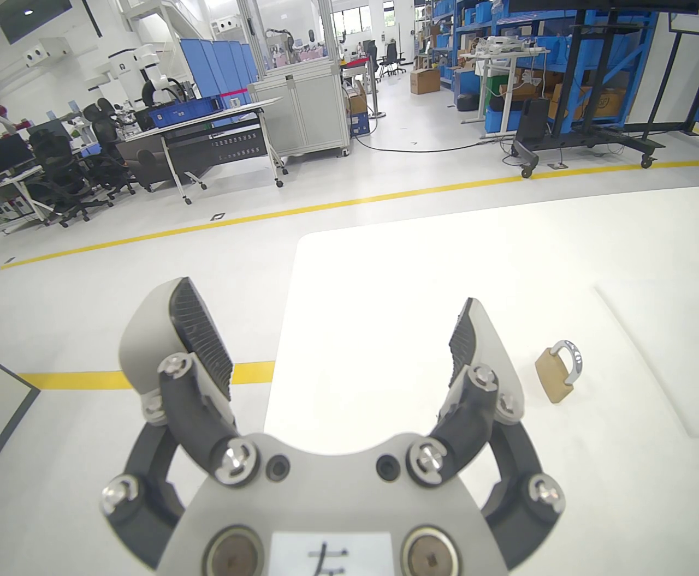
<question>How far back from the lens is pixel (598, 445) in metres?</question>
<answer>0.22m.</answer>
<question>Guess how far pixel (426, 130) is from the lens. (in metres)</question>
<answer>3.31m.</answer>
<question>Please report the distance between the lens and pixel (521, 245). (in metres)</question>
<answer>0.41m.</answer>
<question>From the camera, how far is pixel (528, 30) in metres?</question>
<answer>2.50m.</answer>
